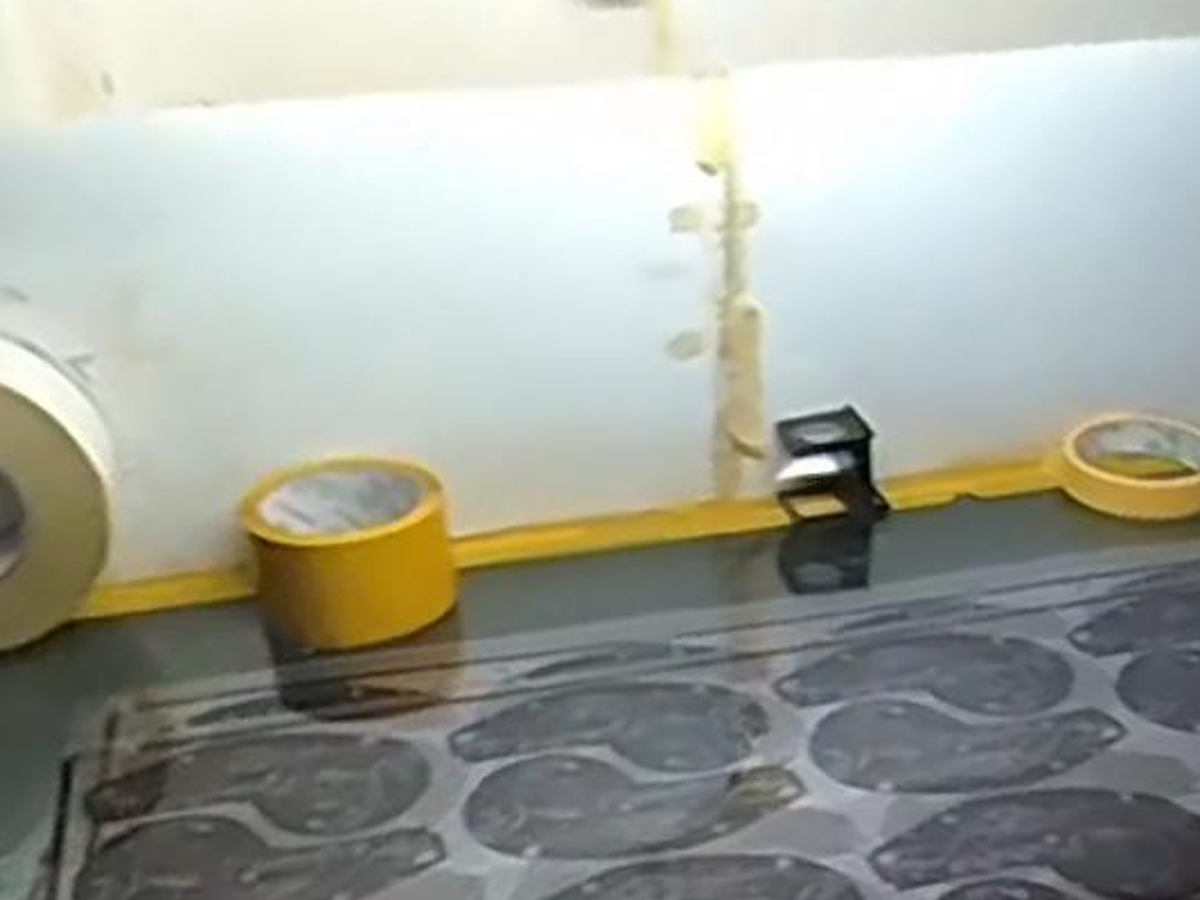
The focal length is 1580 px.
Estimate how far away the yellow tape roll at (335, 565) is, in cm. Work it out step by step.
Endpoints: (252, 553), (454, 553)
Real span ≈ 9.8 cm
Apparent span = 454 - 252 = 202 px
Depth = focal length * real span / apparent span = 1580 * 9.8 / 202 = 76.7 cm
